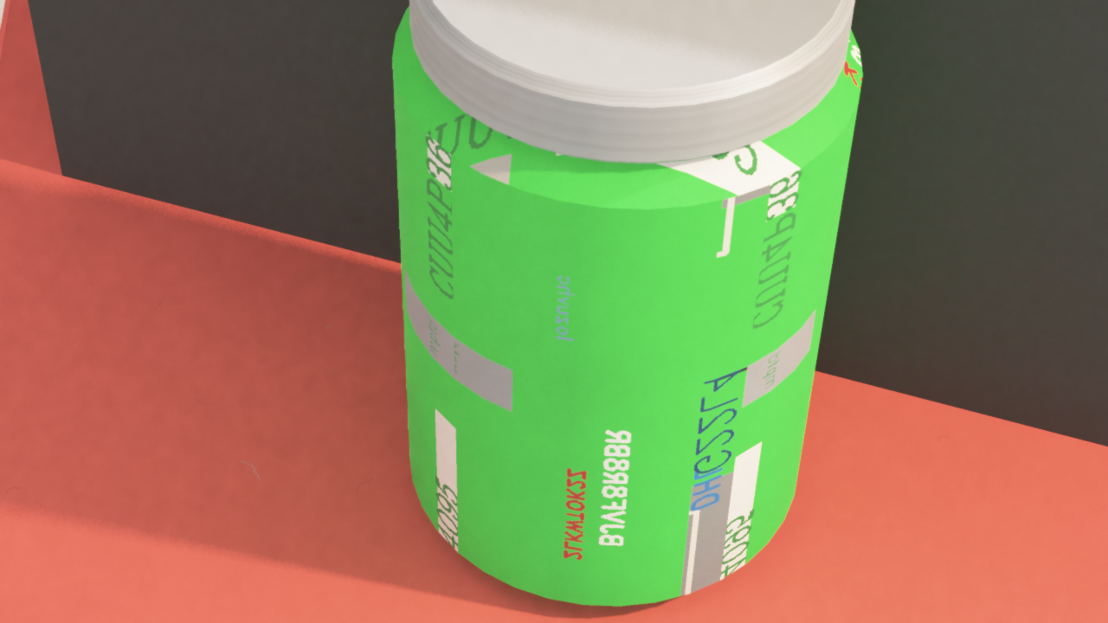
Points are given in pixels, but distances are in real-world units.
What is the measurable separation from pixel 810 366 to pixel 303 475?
4.42 inches

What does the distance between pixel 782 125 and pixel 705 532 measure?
0.094 m

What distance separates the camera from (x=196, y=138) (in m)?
0.463

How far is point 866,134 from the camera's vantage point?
0.398 metres

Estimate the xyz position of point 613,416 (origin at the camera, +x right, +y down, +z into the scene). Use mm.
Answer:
(10, 19, 353)

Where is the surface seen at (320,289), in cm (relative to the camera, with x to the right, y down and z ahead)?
(-5.4, -0.5, 46.1)

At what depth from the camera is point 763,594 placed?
0.401 meters

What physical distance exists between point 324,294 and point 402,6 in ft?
0.253

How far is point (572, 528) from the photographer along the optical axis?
375 mm

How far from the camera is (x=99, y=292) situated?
45.9 centimetres

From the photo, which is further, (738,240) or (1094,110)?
(1094,110)

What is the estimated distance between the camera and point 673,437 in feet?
1.175

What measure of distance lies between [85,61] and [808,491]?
19.0 centimetres

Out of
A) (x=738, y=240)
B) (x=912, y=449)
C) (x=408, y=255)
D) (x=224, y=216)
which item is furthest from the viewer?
(x=224, y=216)

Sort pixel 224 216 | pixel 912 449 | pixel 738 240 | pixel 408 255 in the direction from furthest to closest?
pixel 224 216 → pixel 912 449 → pixel 408 255 → pixel 738 240

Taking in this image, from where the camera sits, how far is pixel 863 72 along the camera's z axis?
0.388 meters

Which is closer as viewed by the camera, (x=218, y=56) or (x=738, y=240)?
(x=738, y=240)

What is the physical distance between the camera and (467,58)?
0.316 metres

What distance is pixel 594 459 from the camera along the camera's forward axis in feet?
1.185

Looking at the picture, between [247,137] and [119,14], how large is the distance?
3.9 centimetres

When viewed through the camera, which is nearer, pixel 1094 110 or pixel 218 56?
pixel 1094 110

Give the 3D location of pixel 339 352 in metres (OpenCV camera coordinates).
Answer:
(-0.048, 0.009, 0.447)

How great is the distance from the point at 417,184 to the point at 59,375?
0.439ft
